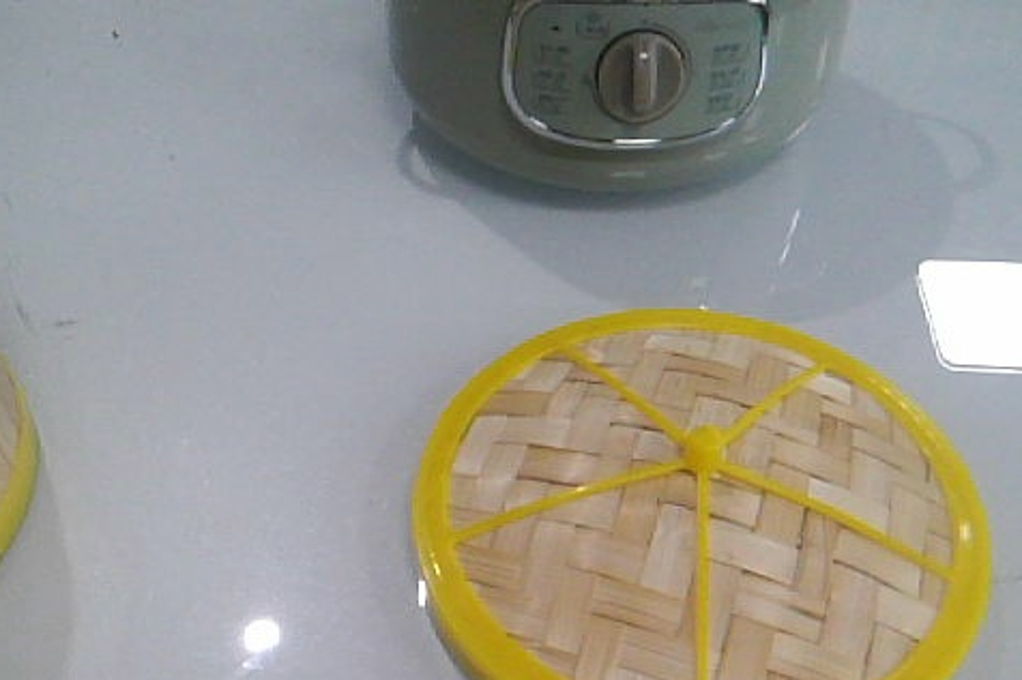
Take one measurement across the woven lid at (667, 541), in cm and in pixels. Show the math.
Real size ~ 21.4 cm
Opposite edges: (426, 578), (976, 494)
Apparent size = sqrt((976 - 426)**2 + (578 - 494)**2) = 556 px
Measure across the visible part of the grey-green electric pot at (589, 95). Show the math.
Real size ~ 20.8 cm
Opposite edges: (411, 95), (821, 95)
Apparent size = 821 - 411 = 410 px
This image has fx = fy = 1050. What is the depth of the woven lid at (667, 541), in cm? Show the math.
Depth = focal length * real size / apparent size = 1050 * 21.4 / 556 = 40.4 cm
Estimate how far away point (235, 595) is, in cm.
40.2
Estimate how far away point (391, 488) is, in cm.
43.5
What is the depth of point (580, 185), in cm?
53.2
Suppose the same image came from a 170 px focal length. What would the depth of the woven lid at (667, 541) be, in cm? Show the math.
Depth = focal length * real size / apparent size = 170 * 21.4 / 556 = 6.5 cm
